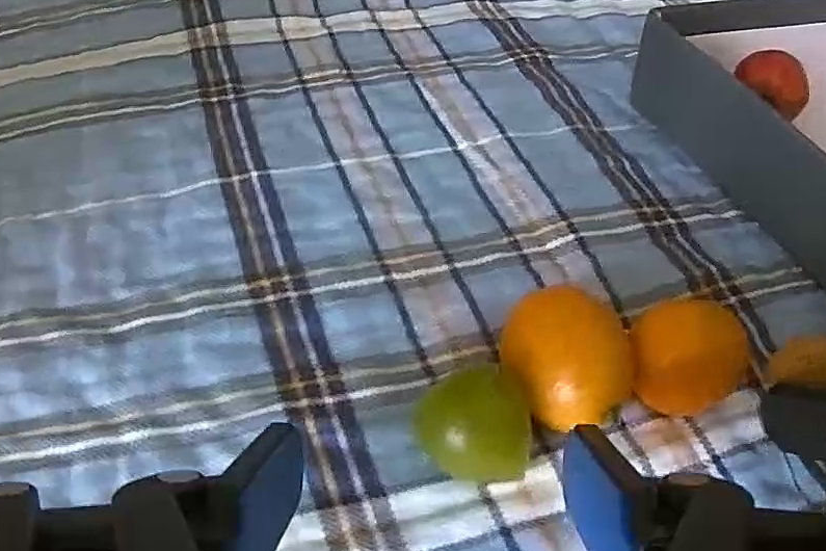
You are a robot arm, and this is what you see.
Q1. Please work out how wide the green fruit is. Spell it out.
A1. three centimetres

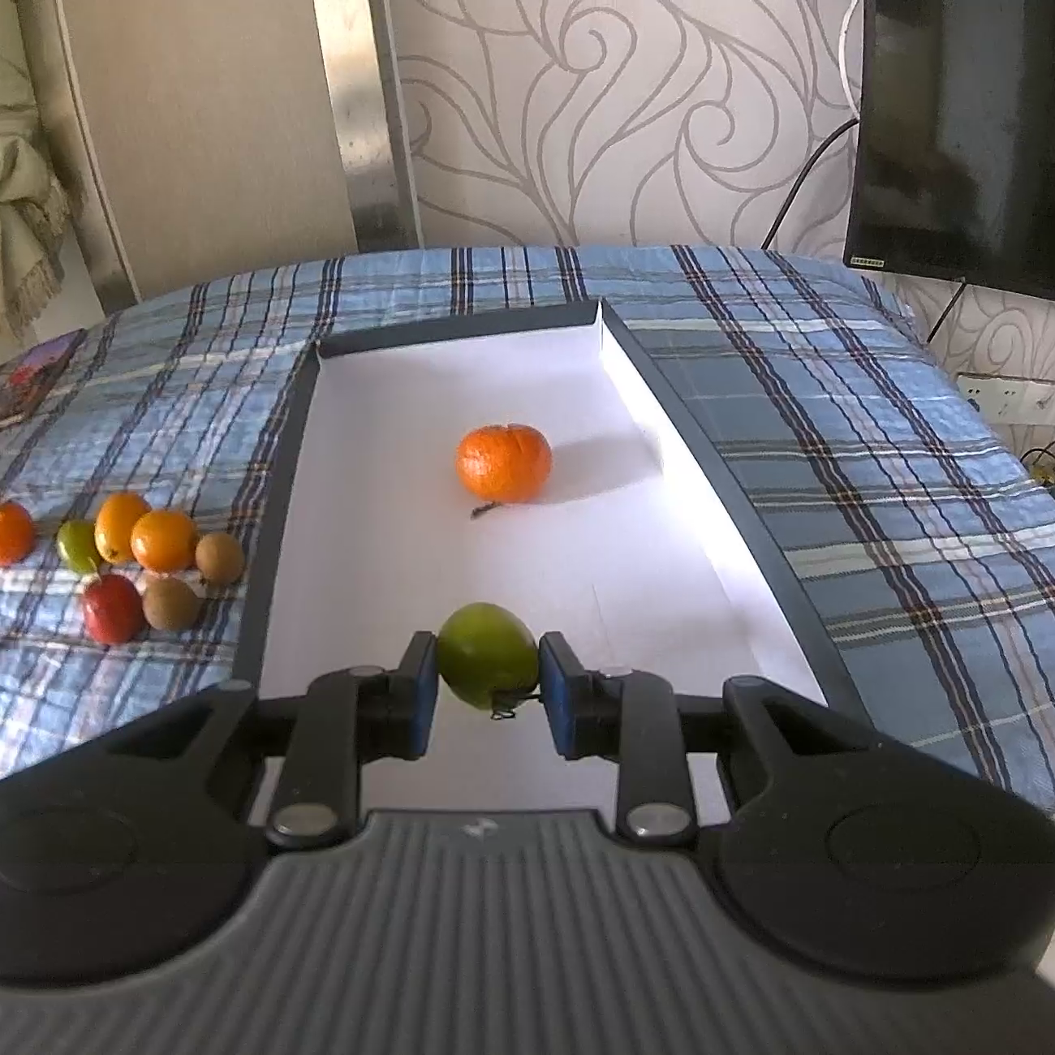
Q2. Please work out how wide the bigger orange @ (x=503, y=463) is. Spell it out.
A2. four centimetres

